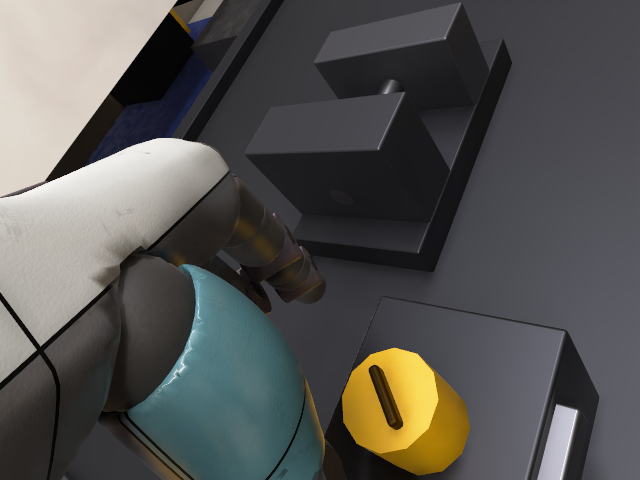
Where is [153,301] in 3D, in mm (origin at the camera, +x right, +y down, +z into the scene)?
(-30, 11, 92)

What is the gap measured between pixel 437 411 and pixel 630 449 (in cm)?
13.8

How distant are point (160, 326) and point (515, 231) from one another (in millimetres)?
330

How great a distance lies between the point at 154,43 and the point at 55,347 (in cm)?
288.5

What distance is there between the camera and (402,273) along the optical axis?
16.04 inches

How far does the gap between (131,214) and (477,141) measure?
14.73 inches

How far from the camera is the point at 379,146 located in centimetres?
32.5

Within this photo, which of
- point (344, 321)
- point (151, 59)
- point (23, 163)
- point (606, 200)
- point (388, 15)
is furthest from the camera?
point (151, 59)

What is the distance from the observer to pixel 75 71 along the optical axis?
1.697 m

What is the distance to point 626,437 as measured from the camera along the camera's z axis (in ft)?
0.891

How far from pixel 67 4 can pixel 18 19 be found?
0.168 meters

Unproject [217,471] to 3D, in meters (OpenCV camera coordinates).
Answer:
(-0.020, 0.045, 0.100)

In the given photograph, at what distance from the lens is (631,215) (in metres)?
0.335

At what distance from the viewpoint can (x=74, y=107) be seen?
5.591 feet

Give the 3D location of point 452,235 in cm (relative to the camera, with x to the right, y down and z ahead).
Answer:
(10.3, -0.3, 40.1)

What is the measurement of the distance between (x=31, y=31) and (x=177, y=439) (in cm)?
185.1

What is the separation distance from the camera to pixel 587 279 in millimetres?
327

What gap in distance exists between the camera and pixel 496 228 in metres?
0.384

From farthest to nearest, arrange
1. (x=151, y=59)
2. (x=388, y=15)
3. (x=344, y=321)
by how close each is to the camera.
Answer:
(x=151, y=59), (x=388, y=15), (x=344, y=321)

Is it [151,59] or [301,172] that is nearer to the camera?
[301,172]

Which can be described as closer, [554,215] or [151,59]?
[554,215]

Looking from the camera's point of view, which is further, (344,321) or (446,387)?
(344,321)

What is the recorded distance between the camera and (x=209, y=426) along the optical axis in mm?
96
